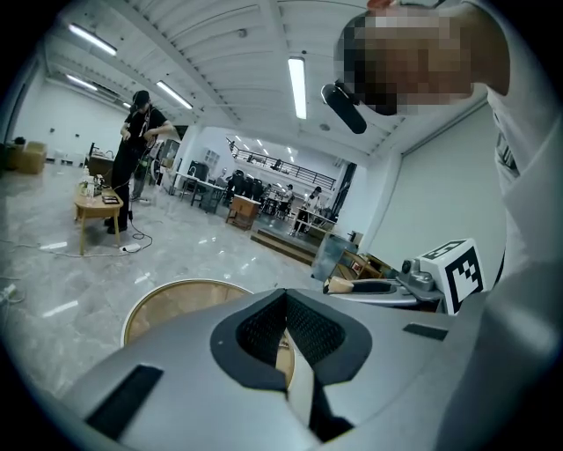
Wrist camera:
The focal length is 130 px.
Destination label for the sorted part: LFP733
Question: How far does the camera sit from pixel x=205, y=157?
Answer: ~4.14 m

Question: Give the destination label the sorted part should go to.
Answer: LFP733

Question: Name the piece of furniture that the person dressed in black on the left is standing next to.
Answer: A small wooden table

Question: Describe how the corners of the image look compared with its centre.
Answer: The corners are dark and black, while the centre is clearly visible.

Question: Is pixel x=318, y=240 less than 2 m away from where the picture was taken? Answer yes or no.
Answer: No

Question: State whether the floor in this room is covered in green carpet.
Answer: No, the floor is pale, shiny and not carpeted.

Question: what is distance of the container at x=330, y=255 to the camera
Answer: ~1.97 m

